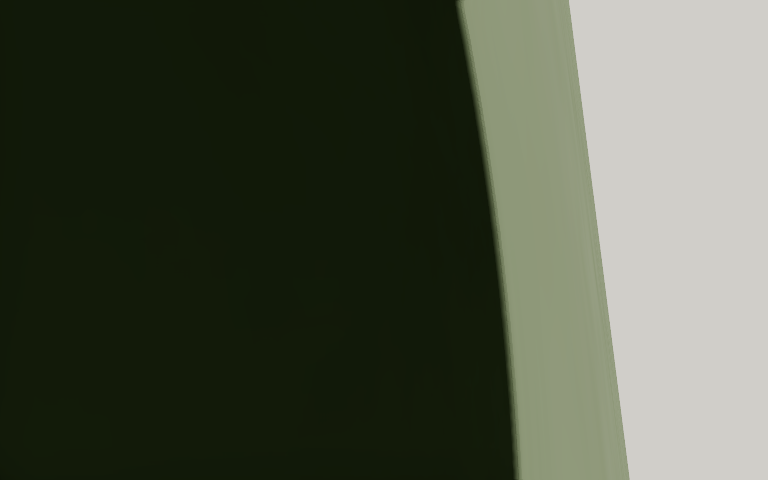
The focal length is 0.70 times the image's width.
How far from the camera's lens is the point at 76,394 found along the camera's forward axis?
0.134 metres

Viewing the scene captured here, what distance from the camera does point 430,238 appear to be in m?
0.428

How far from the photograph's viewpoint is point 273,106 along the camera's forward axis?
0.234 m

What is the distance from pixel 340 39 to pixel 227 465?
231mm

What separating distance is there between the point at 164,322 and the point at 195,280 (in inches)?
0.75

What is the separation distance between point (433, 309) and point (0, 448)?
321mm

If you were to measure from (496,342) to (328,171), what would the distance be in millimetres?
409

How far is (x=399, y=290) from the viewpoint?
1.150 ft

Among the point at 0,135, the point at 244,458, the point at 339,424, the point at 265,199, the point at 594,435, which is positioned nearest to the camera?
the point at 594,435

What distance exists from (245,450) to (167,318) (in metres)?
0.059

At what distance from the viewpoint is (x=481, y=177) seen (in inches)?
25.79

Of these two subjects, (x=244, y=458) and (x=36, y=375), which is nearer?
(x=36, y=375)

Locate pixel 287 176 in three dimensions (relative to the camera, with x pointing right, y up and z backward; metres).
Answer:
(-0.042, 0.028, -0.238)

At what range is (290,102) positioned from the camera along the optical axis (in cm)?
24.8

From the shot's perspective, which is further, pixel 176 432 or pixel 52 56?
pixel 176 432

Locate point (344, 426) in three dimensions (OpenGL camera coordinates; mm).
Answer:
(-19, -89, -260)

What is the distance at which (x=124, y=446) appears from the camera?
0.145 m

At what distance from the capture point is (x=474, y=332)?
1.732 feet

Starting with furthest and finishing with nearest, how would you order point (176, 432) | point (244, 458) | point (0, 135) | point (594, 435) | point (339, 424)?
point (339, 424), point (244, 458), point (176, 432), point (0, 135), point (594, 435)

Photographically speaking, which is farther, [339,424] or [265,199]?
[339,424]

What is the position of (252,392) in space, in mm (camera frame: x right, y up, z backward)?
(-48, -56, -198)

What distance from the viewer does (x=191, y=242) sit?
0.178 metres

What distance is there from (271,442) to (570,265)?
174 mm
